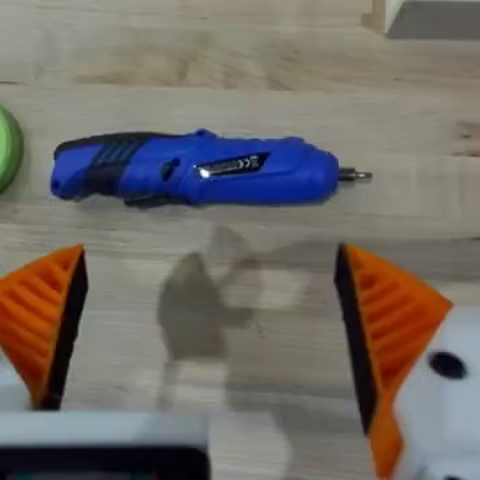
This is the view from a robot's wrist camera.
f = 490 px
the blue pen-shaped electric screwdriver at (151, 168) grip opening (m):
0.050
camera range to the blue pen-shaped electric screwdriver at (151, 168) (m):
0.338
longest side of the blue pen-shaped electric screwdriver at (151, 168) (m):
0.198
